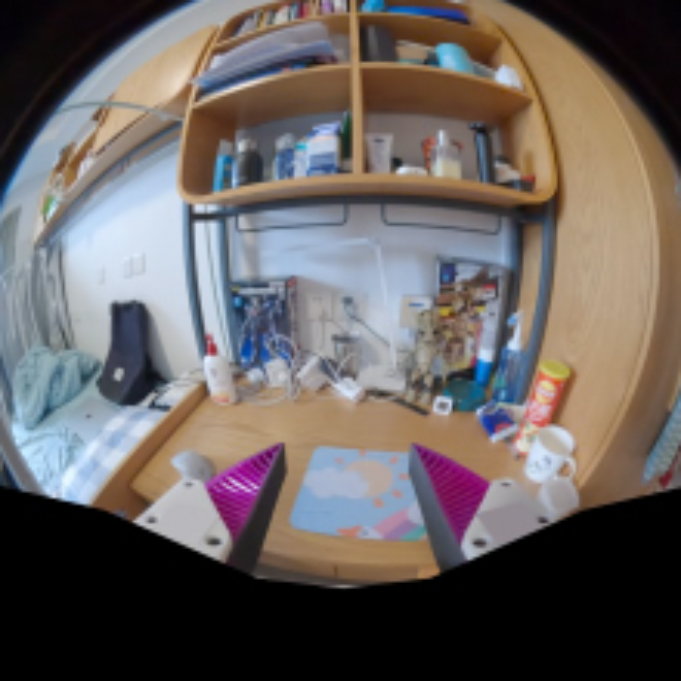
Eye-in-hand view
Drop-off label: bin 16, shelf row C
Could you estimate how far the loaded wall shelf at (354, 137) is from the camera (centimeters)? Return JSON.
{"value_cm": 40.6}
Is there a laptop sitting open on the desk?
No, there isn't.
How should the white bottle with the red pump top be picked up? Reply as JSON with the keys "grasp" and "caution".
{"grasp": "close the jaws around the body of the bottle and keep it upright", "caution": "avoid pressing down on the pump"}
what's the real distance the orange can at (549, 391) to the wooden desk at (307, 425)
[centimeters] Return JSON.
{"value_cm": 54.1}
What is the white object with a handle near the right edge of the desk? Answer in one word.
Mug
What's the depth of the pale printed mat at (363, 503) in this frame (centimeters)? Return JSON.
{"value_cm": 41.1}
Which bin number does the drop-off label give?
Bin 16
